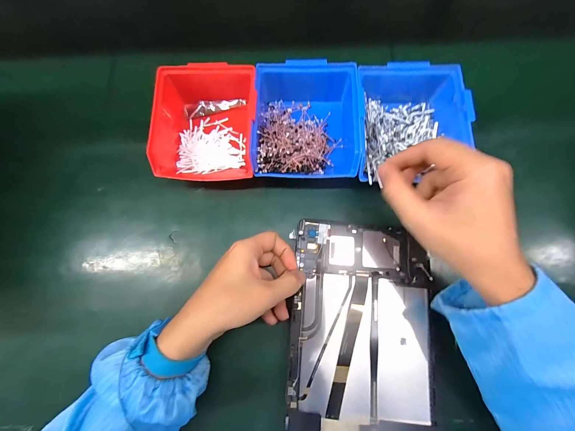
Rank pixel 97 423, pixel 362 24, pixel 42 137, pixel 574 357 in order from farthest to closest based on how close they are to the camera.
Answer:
pixel 362 24, pixel 42 137, pixel 97 423, pixel 574 357

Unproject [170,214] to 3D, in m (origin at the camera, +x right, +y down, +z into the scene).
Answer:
(-0.154, -0.002, 0.345)

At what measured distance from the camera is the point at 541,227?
402 mm

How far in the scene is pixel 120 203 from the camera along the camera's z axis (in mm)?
341

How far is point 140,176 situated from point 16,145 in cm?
42.6

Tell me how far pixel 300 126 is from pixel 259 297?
0.755 ft

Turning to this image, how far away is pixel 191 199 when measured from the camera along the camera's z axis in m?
0.347

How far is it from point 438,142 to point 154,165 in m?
0.294

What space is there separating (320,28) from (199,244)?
2.751 feet

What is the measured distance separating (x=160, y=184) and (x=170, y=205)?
3.2cm

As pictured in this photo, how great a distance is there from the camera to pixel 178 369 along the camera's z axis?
244 mm

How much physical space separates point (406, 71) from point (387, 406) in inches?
15.92

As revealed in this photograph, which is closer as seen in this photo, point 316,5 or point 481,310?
point 481,310

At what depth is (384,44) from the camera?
803 mm

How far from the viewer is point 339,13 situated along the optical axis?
80.4cm

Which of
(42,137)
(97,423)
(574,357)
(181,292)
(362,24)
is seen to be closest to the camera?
(574,357)

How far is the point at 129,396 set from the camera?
0.218 metres

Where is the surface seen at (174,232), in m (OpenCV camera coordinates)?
(-0.147, 0.023, 0.340)

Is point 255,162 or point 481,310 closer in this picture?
point 481,310

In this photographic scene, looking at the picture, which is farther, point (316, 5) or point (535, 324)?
point (316, 5)

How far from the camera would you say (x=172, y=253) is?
33.4 centimetres

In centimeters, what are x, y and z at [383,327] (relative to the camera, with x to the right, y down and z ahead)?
(12.7, 14.8, 34.6)

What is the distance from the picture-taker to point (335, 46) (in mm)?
856
